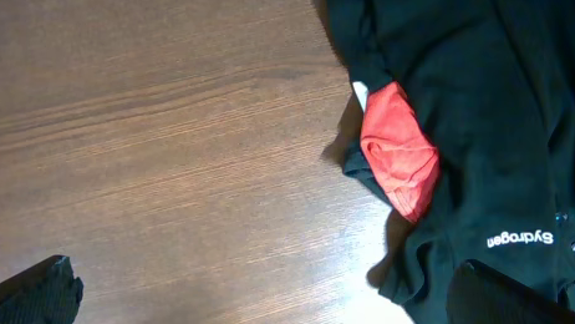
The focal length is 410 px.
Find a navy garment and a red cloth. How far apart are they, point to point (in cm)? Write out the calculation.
Navy garment: at (462, 20), depth ≈ 40.8 cm
Red cloth: at (402, 156), depth ≈ 41.7 cm
Offset in the image plane ≈ 15.0 cm
Depth offset = 41.7 - 40.8 = 0.9 cm
Straight-line distance = √(offset in the image plane² + depth offset²) = √(15.0² + 0.9²) = 15.0 cm
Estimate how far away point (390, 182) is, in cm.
41.7
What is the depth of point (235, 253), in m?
0.432
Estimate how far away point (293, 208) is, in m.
0.436
